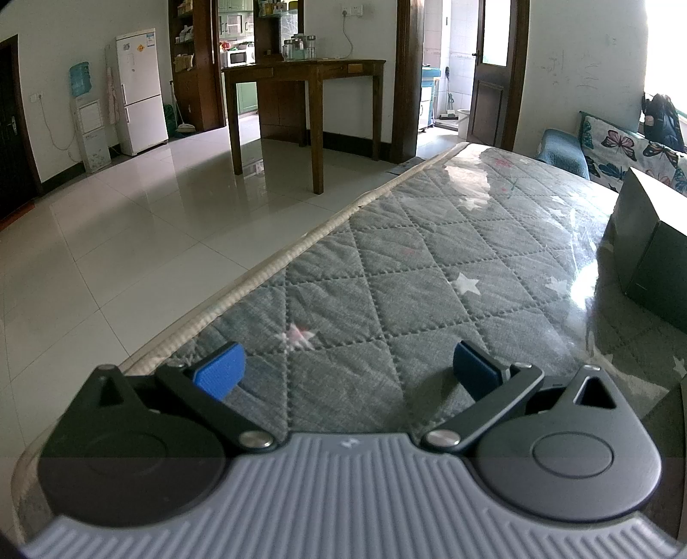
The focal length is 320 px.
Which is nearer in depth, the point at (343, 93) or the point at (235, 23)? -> the point at (343, 93)
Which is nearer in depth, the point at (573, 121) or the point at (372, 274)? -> the point at (372, 274)
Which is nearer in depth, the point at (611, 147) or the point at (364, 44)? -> the point at (611, 147)
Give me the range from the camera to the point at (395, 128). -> 208 centimetres
